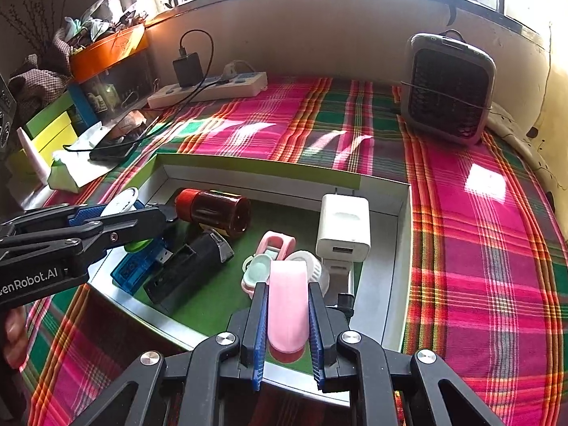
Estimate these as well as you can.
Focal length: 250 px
Query: How far is the blue translucent usb meter located at (135,268) to the white plug-in charger block located at (342,225), in metres? Digits only.
Result: 0.156
Query: what is distance of the black rectangular holder to the camera
Use metres. Digits only.
Result: 0.153
Query: Looking at the white plug-in charger block, how wide is it, in metres? Digits only.
Result: 0.031
Query: Camera distance of the blue translucent usb meter, in metres? Digits only.
Result: 0.167
